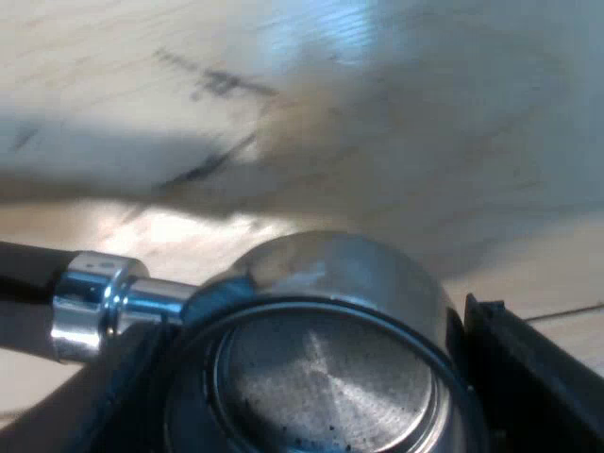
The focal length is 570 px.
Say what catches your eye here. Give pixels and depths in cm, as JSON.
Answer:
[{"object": "table", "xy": [397, 113], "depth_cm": 15.1}]

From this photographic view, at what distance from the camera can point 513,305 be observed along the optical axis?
16.9 centimetres

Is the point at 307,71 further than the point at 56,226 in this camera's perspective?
No

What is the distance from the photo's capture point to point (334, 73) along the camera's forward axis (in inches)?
5.87

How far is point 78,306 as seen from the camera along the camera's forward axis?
0.428 feet

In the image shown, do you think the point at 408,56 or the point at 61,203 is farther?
the point at 61,203

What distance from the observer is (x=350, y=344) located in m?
0.124

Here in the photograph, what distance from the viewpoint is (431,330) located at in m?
0.104

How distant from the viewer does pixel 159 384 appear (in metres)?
0.103

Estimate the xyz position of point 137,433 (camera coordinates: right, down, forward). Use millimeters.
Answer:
(-29, 33, 97)

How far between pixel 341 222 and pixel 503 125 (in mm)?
50

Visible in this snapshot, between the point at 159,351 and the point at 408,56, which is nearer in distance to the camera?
the point at 159,351

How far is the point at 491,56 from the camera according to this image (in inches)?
5.60

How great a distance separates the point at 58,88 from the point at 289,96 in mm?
65

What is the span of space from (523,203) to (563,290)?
30mm

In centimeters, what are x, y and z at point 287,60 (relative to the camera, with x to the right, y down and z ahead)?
(-0.6, -4.5, 14.9)

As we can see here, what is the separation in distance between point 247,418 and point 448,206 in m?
0.078

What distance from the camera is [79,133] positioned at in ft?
0.545
